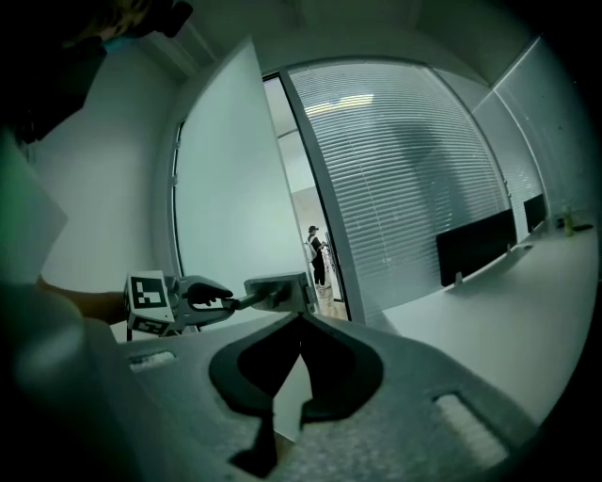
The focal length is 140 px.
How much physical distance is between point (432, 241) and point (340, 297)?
469 millimetres

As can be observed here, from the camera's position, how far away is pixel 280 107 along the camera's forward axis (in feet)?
5.12

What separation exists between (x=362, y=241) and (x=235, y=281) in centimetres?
58.6

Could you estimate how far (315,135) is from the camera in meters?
0.57

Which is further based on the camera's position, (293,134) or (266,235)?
(293,134)

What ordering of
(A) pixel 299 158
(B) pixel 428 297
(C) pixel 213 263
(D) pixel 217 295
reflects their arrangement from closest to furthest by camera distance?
1. (D) pixel 217 295
2. (B) pixel 428 297
3. (C) pixel 213 263
4. (A) pixel 299 158

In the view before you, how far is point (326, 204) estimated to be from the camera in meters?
0.56

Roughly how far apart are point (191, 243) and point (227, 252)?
264mm

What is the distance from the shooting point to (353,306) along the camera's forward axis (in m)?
0.53

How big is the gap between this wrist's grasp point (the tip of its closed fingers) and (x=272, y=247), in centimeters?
49.1

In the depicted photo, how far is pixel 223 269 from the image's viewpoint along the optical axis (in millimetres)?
622

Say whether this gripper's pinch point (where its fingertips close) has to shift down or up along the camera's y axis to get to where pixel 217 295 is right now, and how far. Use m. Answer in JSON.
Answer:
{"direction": "down", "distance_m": 0.066}

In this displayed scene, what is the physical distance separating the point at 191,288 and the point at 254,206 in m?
0.44

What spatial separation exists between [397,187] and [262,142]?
65.3cm

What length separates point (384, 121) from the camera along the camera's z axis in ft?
1.72

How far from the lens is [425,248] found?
494 millimetres

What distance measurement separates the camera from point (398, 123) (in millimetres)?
511

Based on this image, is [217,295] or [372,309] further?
[372,309]

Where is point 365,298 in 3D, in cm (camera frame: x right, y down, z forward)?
(25.7, 24.6, 53.0)

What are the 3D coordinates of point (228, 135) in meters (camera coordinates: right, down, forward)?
(-0.424, -0.591, 0.645)

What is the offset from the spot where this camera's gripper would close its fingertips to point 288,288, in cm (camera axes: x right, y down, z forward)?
(-2.1, 4.2, 15.7)

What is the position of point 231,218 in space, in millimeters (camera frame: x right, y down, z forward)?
(-331, -94, 618)

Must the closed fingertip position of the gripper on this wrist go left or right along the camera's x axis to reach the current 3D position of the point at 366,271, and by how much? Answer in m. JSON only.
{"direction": "right", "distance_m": 0.262}

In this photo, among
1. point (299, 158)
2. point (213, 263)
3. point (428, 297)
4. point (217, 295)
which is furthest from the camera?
point (299, 158)

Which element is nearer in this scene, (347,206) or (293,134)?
(347,206)

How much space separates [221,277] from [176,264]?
34.7 centimetres

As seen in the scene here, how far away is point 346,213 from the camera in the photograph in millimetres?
551
